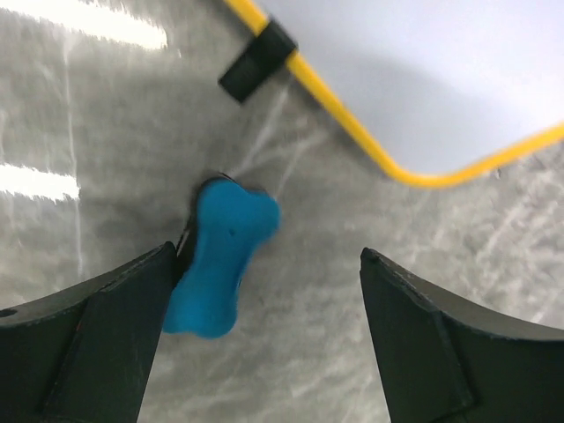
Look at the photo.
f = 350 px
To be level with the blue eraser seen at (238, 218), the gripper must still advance 1.1 cm.
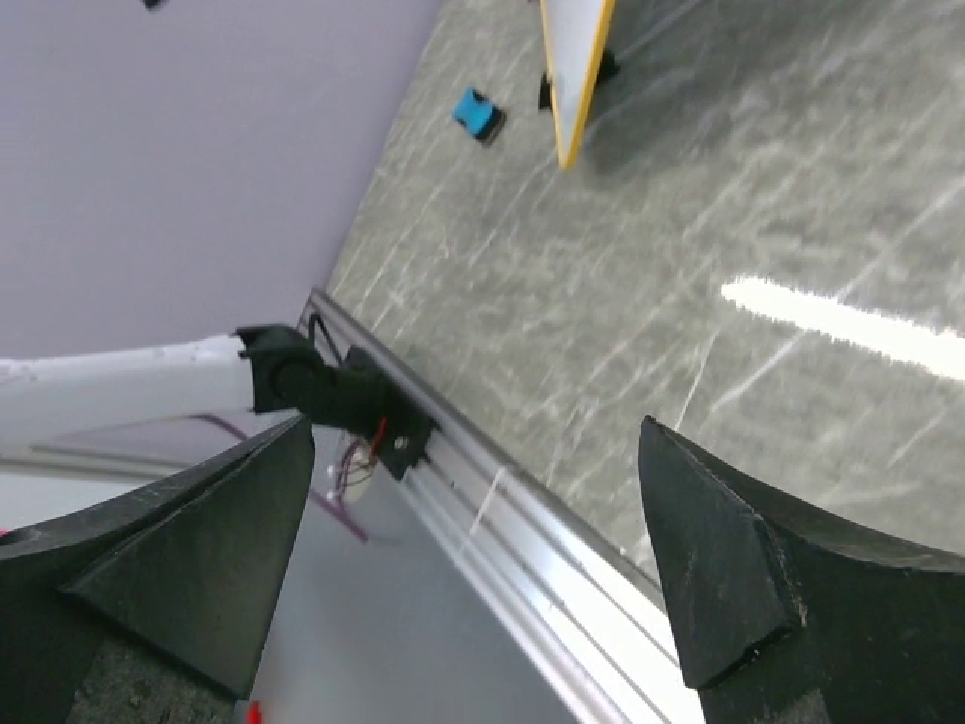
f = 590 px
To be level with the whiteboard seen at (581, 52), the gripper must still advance 31.5 cm.
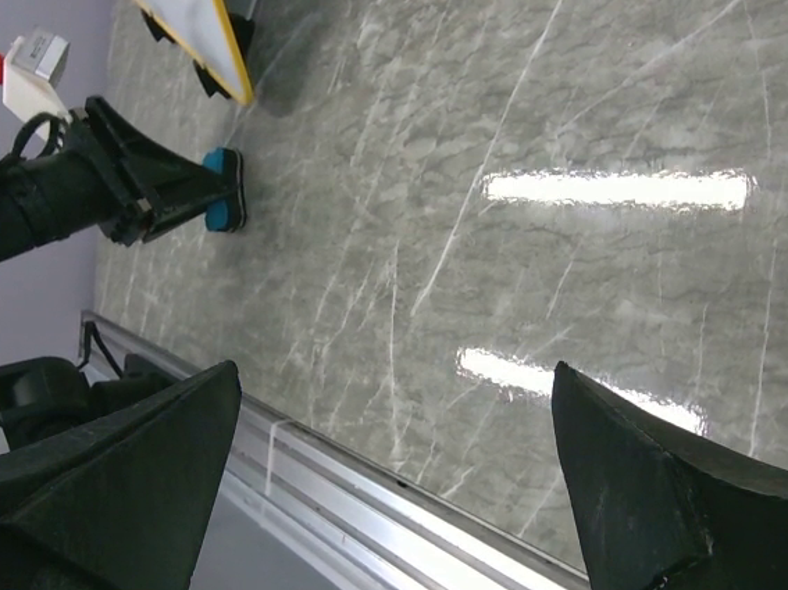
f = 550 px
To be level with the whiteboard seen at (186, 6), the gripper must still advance 36.8 cm.
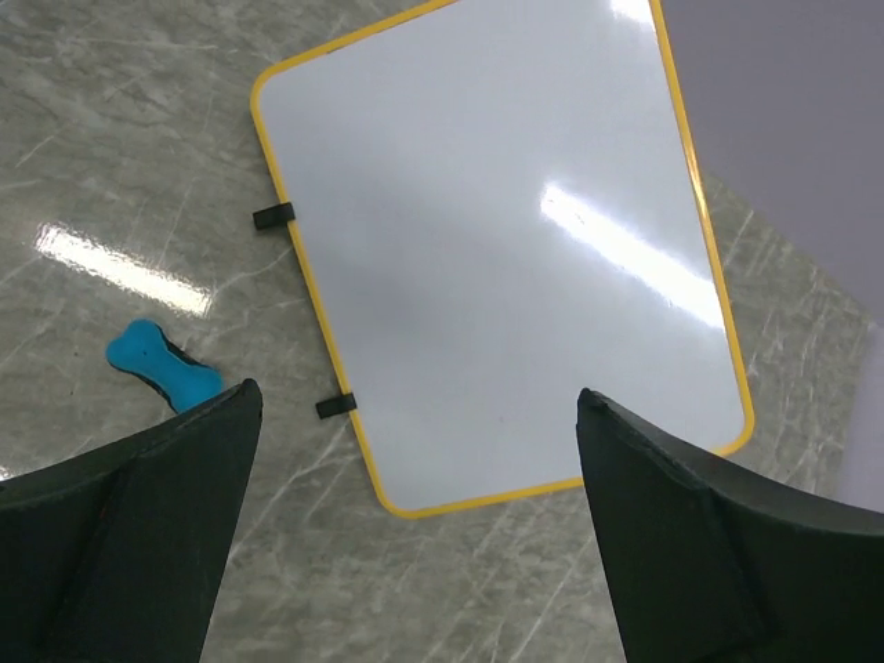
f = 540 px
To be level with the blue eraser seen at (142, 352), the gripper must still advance 13.2 cm.
